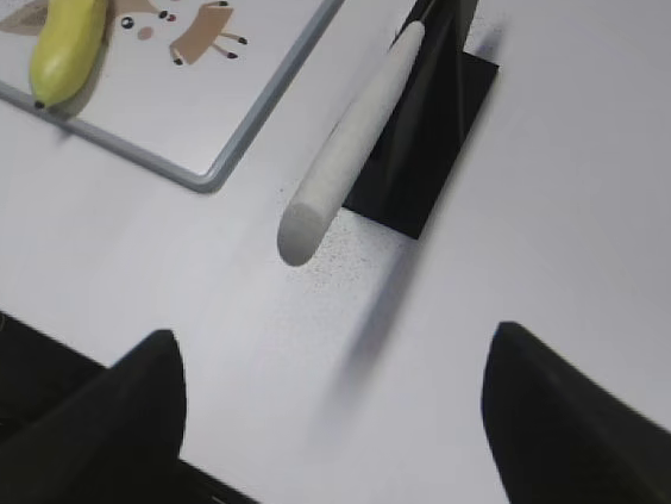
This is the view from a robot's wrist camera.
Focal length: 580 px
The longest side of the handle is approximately 128 mm.
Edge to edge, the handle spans 18 mm.
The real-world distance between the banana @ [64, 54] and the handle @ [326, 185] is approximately 250 mm.
